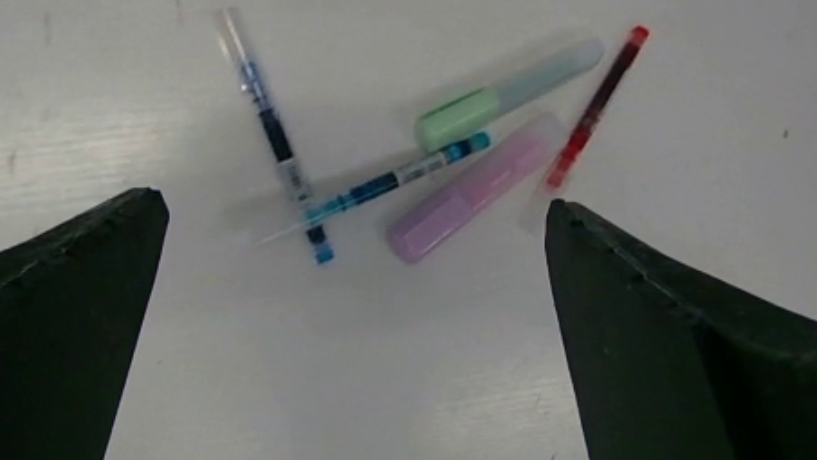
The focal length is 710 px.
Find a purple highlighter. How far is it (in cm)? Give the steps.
Location: (466, 211)
Edges: (392, 250), (560, 125)
Size in pixels = √((560 − 392)² + (250 − 125)²) = 209 px
True size ≈ 12.1 cm
Distance from the camera = focal length × true size / size in pixels = 710 × 12.1 / 209 = 41.1 cm
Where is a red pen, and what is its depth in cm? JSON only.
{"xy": [596, 107], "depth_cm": 41.2}
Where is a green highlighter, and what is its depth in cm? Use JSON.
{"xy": [502, 94], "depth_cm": 39.6}
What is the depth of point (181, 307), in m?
0.358
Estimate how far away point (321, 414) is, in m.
0.374
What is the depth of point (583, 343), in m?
0.123
